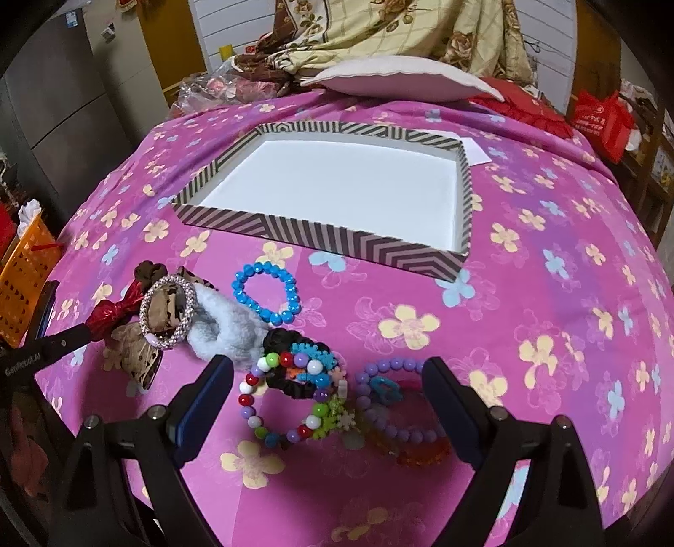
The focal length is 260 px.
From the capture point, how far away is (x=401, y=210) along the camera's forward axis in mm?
258

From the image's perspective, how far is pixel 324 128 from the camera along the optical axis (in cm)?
34.8

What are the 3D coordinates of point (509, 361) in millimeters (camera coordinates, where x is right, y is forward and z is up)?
(144, 159, -57)

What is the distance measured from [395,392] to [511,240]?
8.17 inches

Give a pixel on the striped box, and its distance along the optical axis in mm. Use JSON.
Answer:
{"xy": [366, 248], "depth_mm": 210}

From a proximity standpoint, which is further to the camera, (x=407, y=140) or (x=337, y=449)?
(x=407, y=140)

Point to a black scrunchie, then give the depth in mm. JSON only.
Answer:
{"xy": [278, 339], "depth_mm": 165}

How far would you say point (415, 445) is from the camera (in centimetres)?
13.8

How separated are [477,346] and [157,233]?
391 millimetres

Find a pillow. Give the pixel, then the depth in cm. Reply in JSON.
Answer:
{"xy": [400, 75], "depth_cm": 36.7}

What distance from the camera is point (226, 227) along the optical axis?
0.264 meters

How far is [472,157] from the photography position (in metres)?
0.311

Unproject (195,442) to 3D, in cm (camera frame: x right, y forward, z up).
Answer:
(-4.5, 6.9, -5.3)

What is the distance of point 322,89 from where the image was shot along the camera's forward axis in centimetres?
69.2

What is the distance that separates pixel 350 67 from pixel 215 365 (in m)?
0.571

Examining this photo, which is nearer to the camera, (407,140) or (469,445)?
(469,445)

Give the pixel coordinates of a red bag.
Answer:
[602, 118]

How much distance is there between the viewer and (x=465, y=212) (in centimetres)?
21.1

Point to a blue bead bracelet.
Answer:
(265, 294)

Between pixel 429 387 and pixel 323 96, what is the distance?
26.10 inches

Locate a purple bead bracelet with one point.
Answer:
(391,399)

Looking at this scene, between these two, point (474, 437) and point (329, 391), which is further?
point (329, 391)

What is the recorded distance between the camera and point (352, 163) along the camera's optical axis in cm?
31.9
